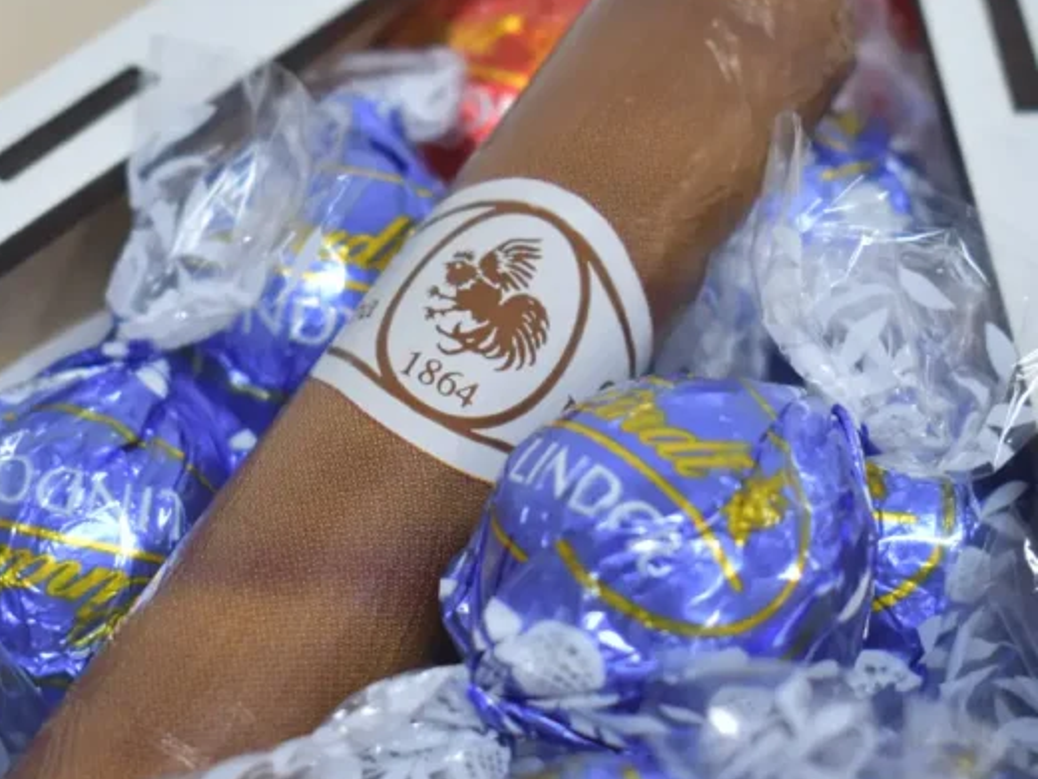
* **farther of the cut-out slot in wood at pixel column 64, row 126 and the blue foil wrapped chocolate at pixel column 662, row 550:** The cut-out slot in wood.
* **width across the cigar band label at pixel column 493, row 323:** 2.2cm.
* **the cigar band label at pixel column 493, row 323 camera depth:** 17.0cm.
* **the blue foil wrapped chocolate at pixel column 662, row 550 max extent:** 2.9cm.
